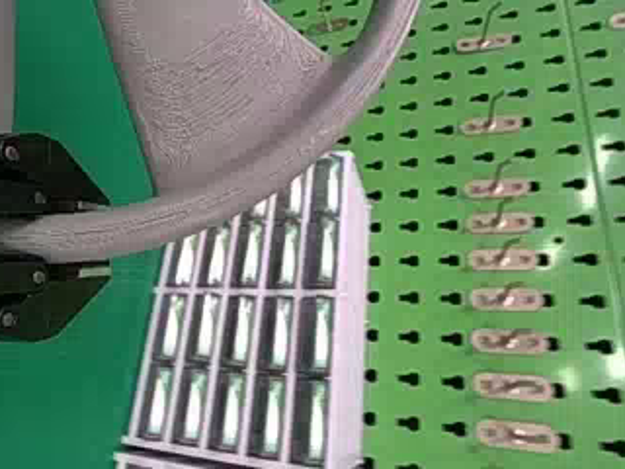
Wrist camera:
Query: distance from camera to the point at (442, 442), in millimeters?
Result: It's about 481 millimeters away.
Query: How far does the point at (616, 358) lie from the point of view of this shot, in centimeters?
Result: 47.2 centimeters.
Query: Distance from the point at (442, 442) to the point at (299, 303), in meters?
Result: About 0.234 meters, straight-line.
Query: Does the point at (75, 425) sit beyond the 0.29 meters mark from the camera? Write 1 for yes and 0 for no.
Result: 1
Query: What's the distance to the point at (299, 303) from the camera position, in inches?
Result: The point at (299, 303) sits about 16.8 inches away.
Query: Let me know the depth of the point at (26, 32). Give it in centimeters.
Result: Approximately 32.9 centimeters.
